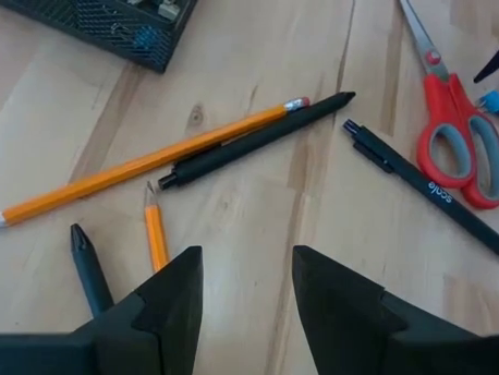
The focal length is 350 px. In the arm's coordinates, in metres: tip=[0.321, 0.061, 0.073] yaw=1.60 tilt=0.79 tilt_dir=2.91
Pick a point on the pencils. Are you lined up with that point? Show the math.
Pencils: at (137, 167)
Spot straight below the gripper: (203, 293)
Gap right in the image ≈ -0.036 m
Gap up in the image ≈ 0.058 m
Image right, in the arm's axes = (cos(yaw), sin(yaw)) = (cos(1.60), sin(1.60)) = (-0.029, 1.000)
Image up, in the arm's axes = (-sin(yaw), cos(yaw)) = (-1.000, -0.029)
Move = gap right · image right + gap up · image up = -0.036 · (-0.029, 1.000) + 0.058 · (-1.000, -0.029) = (-0.057, -0.038) m
New position = tip + move = (0.321, 0.061) + (-0.057, -0.038) = (0.264, 0.023) m
Distance to move = √((-0.057)² + (-0.038)²) = 0.069 m
Lined up (within 0.02 m)? 0.069 ≥ 0.02, so no
